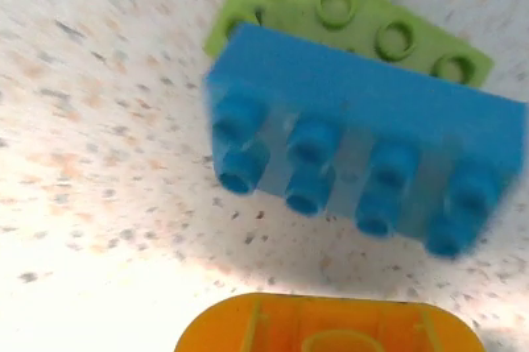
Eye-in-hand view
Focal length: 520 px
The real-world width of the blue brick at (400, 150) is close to 1.4 in.
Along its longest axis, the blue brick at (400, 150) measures 2.4 in.
